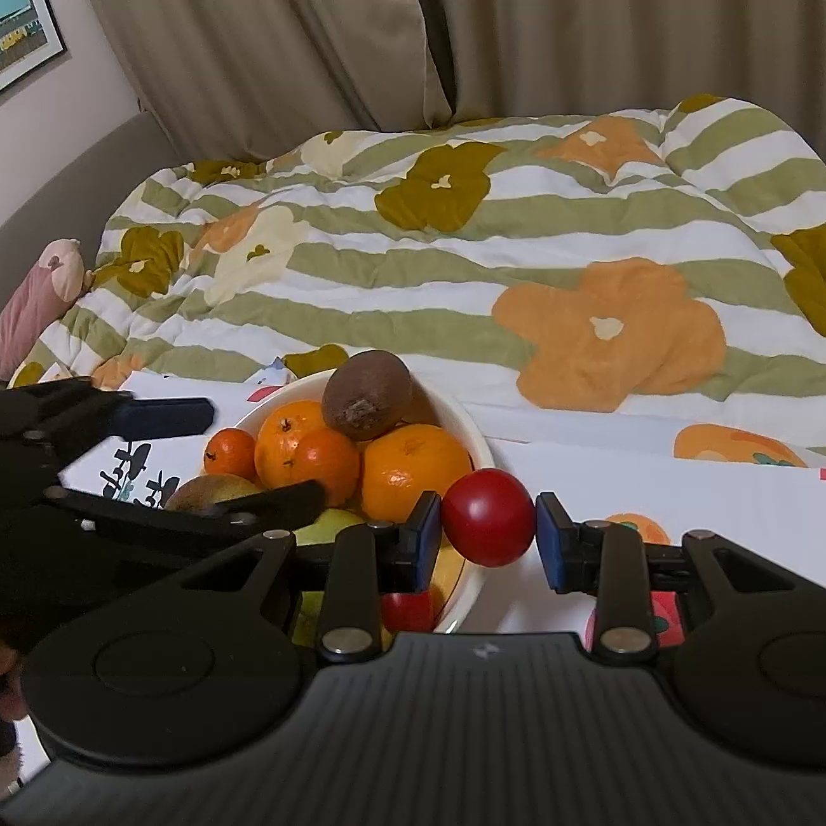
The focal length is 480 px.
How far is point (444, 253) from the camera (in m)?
0.707
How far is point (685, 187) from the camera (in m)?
0.641
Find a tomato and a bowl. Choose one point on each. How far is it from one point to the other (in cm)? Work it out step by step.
Tomato: at (488, 516), depth ≈ 13.0 cm
Bowl: at (471, 439), depth ≈ 23.3 cm
Offset in the image plane ≈ 1.3 cm
Depth offset = 23.3 - 13.0 = 10.3 cm
Straight-line distance = sqrt(offset in the image plane^2 + depth offset^2) = sqrt(1.3^2 + 10.3^2) = 10.4 cm
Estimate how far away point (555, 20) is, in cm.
83.1
